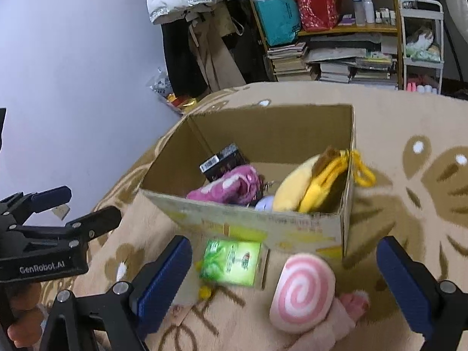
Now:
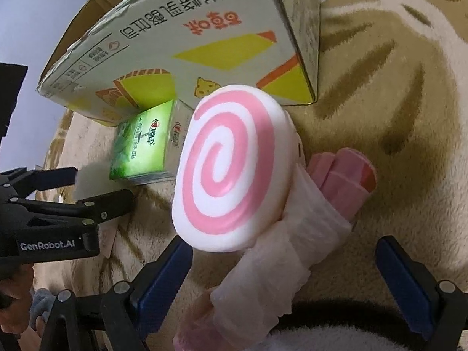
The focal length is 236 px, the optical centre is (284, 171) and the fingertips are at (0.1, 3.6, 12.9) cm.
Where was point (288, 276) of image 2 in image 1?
[329, 343]
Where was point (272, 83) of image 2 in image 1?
[324, 251]
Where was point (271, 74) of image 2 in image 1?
[325, 248]
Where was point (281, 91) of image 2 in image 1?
[327, 254]
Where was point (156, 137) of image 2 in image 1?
[249, 265]
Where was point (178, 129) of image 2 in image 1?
[261, 261]
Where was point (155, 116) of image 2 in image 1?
[247, 250]
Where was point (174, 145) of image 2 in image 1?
[258, 270]
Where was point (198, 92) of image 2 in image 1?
[278, 245]
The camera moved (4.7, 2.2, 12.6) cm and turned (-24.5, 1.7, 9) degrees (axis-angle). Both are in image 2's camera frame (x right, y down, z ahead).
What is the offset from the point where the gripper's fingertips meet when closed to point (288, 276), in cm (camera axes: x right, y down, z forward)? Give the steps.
In image 1: (329, 343)
Lens distortion: too large to triangulate
Depth by eye: about 7.9 cm
Right of the camera: about 0.1 cm
Down from the camera: about 3.7 cm
From the fingertips = (right, down, depth) - fingertips = (0.1, 3.7, 7.9) - (0.1, 3.6, 12.9) = (0.0, 0.1, -5.0) cm
Would the fingertips close on that exact spot? maybe
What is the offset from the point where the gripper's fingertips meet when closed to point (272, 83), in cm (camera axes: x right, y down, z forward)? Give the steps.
In image 1: (324, 251)
Lens distortion: too large to triangulate
Depth by eye: about 12.9 cm
Right of the camera: about -0.7 cm
Down from the camera: about -5.1 cm
From the fingertips = (right, down, depth) - fingertips = (-0.7, -5.1, 12.9) - (0.1, 3.6, 12.9) = (-0.8, -8.7, 0.0) cm
Would the fingertips close on that exact spot? no
